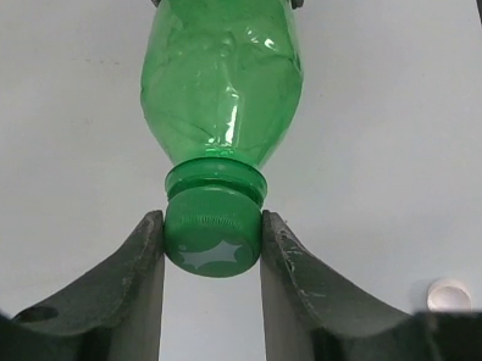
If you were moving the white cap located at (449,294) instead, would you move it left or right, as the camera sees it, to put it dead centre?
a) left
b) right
a
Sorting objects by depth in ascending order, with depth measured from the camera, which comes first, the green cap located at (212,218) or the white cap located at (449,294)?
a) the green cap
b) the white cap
a
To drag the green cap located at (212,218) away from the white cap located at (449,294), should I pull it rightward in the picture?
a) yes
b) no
b
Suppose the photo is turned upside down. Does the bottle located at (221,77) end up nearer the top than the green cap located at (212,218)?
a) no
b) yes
a
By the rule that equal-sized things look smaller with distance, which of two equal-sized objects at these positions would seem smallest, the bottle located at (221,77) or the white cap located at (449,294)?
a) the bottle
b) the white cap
b
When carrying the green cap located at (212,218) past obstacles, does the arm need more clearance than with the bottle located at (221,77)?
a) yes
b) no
b
